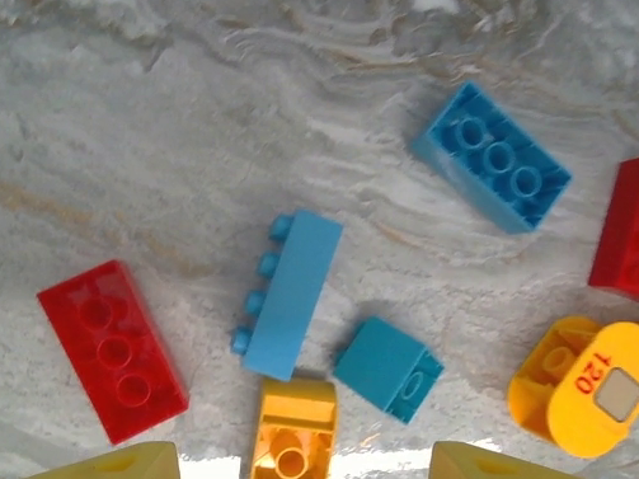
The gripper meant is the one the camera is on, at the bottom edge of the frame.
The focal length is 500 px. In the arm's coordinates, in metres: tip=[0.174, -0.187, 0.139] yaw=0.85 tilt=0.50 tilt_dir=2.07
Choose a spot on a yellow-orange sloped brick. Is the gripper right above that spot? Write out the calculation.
Yellow-orange sloped brick: at (291, 441)
Where the gripper would land: (256, 380)
Gap right in the picture ≈ 0.015 m
Gap up in the picture ≈ -0.028 m
Picture right, in the arm's axes = (cos(yaw), sin(yaw)) = (cos(0.85), sin(0.85)) = (0.660, 0.751)
Picture up, in the arm's axes = (-sin(yaw), cos(yaw)) = (-0.751, 0.660)
Move = gap right · picture right + gap up · picture up = 0.015 · (0.660, 0.751) + (-0.028) · (-0.751, 0.660) = (0.031, -0.007) m
New position = tip + move = (0.174, -0.187) + (0.031, -0.007) = (0.205, -0.194) m
Length of the move = √(0.031² + (-0.007)²) = 0.032 m
Lined up (within 0.02 m)? 0.032 ≥ 0.02, so no
